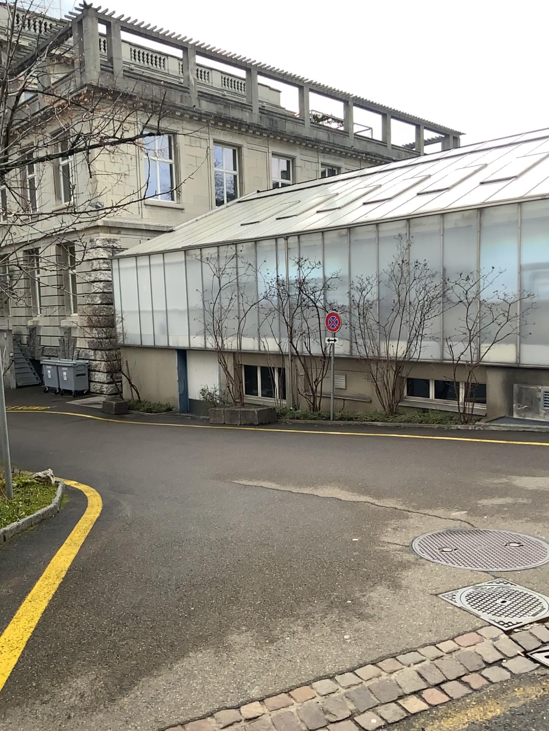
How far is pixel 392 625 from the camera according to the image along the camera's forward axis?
3123 mm

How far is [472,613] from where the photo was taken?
3193mm

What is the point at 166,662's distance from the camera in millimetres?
2811

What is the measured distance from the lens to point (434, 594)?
11.4 feet

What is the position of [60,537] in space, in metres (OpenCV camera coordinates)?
(-1.66, 1.40, 4.74)

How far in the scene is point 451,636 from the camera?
300 centimetres

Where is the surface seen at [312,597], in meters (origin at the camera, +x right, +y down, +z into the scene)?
(0.22, 1.38, 3.50)

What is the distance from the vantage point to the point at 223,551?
4.35 meters

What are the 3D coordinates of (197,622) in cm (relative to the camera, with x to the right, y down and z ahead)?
(-40, 140, 320)

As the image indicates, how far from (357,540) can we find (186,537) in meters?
1.31

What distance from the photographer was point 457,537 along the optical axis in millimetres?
4457

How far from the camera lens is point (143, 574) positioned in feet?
12.9

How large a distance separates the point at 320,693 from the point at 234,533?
2253 millimetres

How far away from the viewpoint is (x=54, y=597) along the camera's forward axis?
3.61 m
